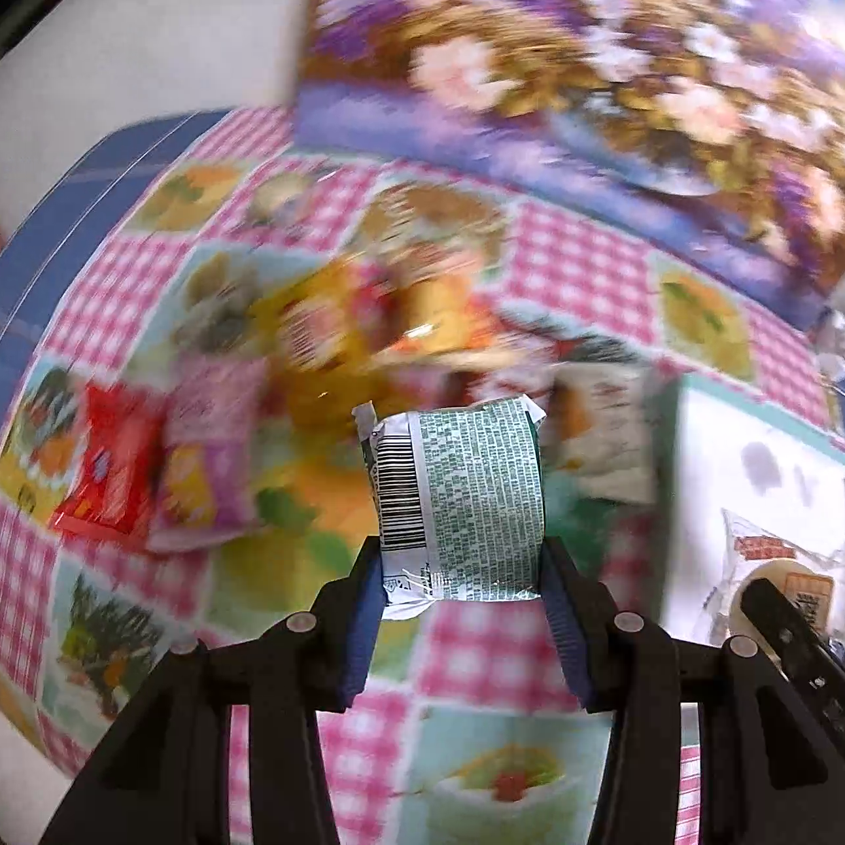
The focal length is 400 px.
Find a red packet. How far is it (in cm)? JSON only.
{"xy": [129, 450], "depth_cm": 15.3}
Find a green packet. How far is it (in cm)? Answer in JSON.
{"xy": [456, 477], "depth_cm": 11.5}
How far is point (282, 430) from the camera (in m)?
0.209
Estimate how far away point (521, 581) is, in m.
0.113
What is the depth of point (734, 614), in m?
0.142
